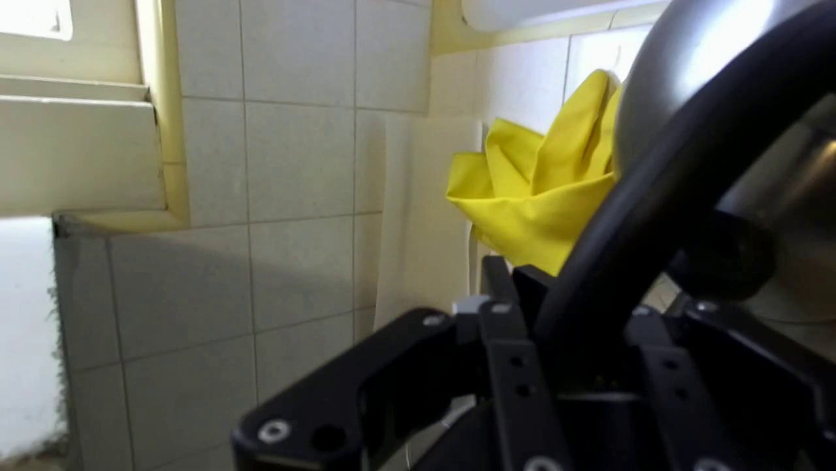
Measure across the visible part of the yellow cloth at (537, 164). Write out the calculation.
Physical size ≈ 16.2 cm
Edges: (487, 244), (597, 70)
Size in pixels = √((597 − 487)² + (244 − 70)²) = 206 px
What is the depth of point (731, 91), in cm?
8.9
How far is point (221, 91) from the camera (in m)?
0.406
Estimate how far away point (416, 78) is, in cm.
52.1
